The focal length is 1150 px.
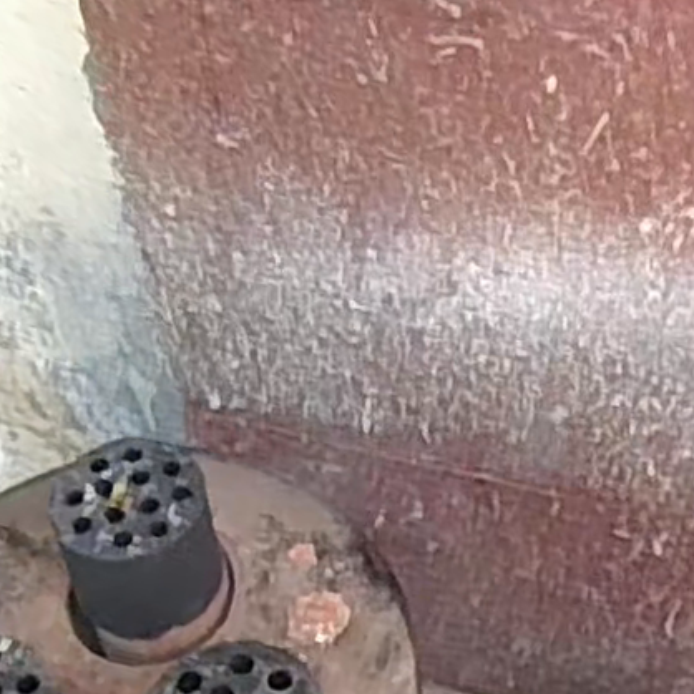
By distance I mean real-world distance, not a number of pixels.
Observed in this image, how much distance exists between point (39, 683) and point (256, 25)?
0.479 metres

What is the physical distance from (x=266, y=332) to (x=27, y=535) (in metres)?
0.355

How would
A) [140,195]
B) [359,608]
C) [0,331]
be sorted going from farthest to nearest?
[0,331] > [140,195] > [359,608]

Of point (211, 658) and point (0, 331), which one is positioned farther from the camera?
point (0, 331)

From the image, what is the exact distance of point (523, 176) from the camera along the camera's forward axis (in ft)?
2.831

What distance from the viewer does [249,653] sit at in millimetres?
627

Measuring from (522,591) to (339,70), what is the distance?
0.695 meters

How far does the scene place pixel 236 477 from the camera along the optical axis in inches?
32.69

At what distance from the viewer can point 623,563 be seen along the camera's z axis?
3.914ft

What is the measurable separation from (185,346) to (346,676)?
50.8cm

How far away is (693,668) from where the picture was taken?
131.5 cm

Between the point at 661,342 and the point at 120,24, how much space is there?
490 mm

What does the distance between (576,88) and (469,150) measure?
9.5 cm

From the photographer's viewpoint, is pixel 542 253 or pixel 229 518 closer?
pixel 229 518

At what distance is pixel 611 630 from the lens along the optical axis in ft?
4.266

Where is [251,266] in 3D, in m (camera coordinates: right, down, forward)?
(-0.085, -0.071, 1.023)

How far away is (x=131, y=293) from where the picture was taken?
3.669 ft

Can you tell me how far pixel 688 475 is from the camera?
41.58 inches

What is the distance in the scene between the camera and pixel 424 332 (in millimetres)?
1023

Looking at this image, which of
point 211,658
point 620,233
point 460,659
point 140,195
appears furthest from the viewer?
point 460,659

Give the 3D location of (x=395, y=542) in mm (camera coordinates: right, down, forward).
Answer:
(55, 219, 1286)

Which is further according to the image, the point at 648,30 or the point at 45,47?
the point at 45,47

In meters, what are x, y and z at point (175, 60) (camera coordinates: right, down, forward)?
(-0.131, -0.217, 0.888)
